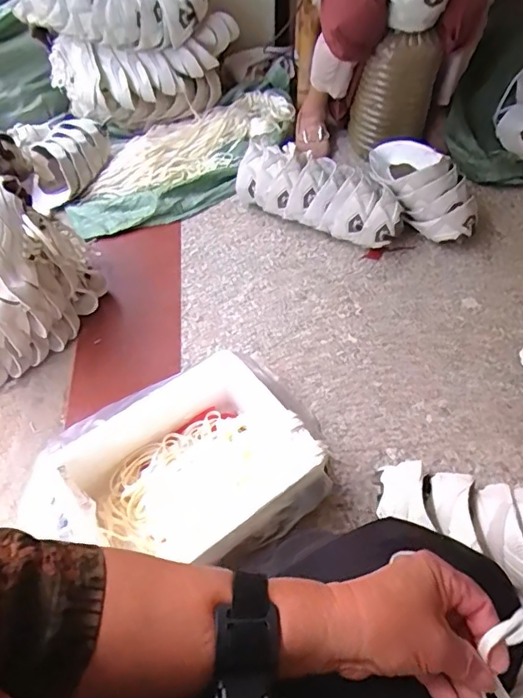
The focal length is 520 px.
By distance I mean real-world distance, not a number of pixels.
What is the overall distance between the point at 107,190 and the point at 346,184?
0.608 metres

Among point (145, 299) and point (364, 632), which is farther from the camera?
point (145, 299)

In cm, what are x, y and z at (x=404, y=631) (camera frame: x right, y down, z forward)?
(8.3, 16.3, 30.1)

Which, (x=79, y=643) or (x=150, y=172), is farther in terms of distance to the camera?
(x=150, y=172)

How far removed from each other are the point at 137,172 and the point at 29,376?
59.3cm

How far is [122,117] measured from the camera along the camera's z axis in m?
1.376

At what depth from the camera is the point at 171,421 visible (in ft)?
2.881

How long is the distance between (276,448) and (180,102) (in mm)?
999

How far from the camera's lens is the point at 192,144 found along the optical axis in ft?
4.466

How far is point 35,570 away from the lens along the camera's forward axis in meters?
0.281

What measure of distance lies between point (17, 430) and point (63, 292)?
28.9cm

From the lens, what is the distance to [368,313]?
1.114 metres

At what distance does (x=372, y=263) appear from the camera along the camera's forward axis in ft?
3.900

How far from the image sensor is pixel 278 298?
114.4 centimetres

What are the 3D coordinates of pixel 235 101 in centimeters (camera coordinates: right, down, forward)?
(-7.2, -67.9, 142.8)

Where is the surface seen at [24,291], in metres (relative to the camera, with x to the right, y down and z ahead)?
(-0.409, -0.098, 0.899)

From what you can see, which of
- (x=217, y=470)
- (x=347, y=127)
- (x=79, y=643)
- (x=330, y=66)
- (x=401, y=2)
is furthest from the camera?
(x=347, y=127)

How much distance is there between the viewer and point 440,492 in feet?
2.533

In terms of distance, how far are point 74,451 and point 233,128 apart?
0.966 metres

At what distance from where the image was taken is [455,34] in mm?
1137

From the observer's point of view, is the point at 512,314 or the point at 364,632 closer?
the point at 364,632

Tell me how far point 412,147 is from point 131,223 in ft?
2.298

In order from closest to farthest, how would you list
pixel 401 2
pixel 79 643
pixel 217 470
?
1. pixel 79 643
2. pixel 217 470
3. pixel 401 2
